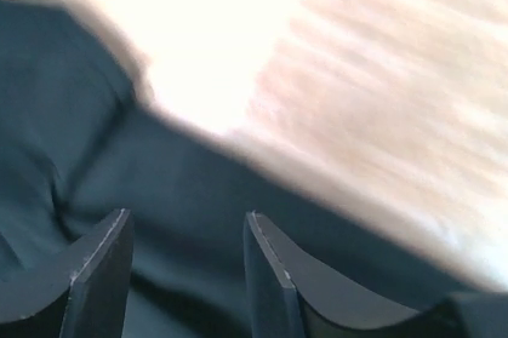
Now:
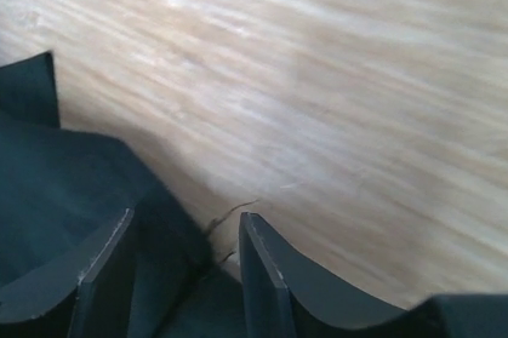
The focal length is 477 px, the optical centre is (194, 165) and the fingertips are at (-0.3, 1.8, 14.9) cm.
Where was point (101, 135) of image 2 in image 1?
[44, 7]
